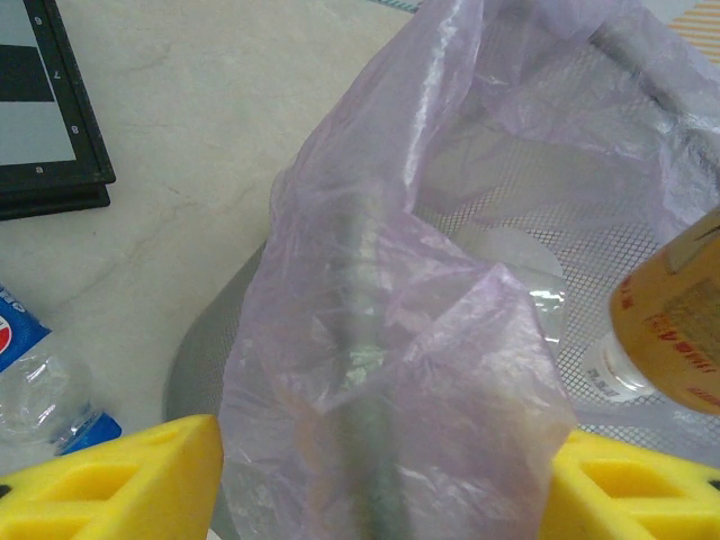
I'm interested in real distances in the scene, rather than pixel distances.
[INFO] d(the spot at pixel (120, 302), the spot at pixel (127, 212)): 68 mm.
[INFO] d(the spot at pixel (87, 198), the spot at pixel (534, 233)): 294 mm.
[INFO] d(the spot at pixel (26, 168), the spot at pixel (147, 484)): 271 mm.
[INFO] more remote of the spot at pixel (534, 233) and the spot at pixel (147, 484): The spot at pixel (534, 233).
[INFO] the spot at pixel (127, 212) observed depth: 323 mm.
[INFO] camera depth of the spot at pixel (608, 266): 237 mm.
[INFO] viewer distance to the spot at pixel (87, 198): 303 mm.
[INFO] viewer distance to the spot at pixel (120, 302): 303 mm.
